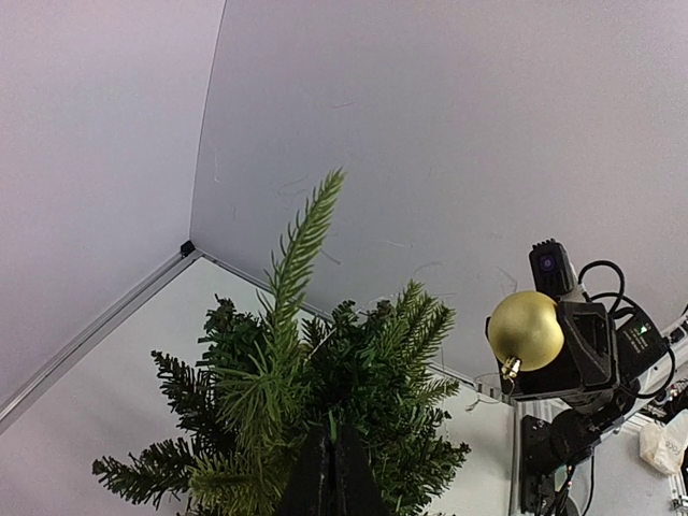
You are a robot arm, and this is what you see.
Operator: What distance separates the point at x=127, y=111 from the camera? No need to be exact.
Robot: The camera is 43 centimeters from the point at x=127, y=111.
Operator: Estimate the distance from the camera to the point at x=36, y=156. No need to be exact.
Robot: The camera is 32 centimeters from the point at x=36, y=156.
Operator: Next, the distance between the point at x=247, y=299 and the point at x=127, y=111. No need to be exact.
Robot: Estimated: 39 centimeters.
Operator: Say the depth of the point at x=45, y=175. No need to be exact.
Robot: Somewhere near 34 centimeters.
Operator: I'm trying to tell which is farther from the camera, the point at x=33, y=294 or the point at x=522, y=176.
Robot: I think the point at x=522, y=176.
